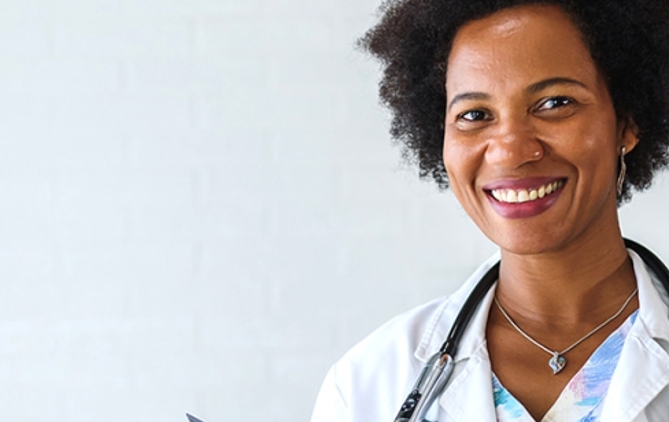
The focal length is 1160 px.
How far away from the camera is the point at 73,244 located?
2.63 metres

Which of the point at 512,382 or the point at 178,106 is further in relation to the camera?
the point at 178,106

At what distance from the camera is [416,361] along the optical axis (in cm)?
138

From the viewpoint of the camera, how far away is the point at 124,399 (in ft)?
8.55

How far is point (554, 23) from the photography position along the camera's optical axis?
1310mm

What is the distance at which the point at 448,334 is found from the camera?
1.37m

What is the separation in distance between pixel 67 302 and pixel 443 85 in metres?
1.43

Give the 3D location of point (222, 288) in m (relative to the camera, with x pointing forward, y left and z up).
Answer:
(2.59, 0.25, -0.17)

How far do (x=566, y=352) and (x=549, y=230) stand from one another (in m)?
0.15

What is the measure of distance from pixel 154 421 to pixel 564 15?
1.60 meters

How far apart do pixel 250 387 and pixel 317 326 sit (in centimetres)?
20

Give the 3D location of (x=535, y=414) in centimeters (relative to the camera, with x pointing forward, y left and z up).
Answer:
(128, -22, -23)

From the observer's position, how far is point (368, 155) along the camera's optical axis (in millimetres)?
2555

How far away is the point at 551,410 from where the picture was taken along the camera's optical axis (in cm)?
126

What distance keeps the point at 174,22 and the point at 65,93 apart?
294 mm

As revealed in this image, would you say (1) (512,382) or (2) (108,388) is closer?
(1) (512,382)

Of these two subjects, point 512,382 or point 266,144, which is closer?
point 512,382

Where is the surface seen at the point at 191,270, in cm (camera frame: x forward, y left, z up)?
(260, 32, -13)

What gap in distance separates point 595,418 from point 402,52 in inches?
20.9

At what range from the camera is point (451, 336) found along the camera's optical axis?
1.36m

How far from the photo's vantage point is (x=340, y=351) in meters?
2.57
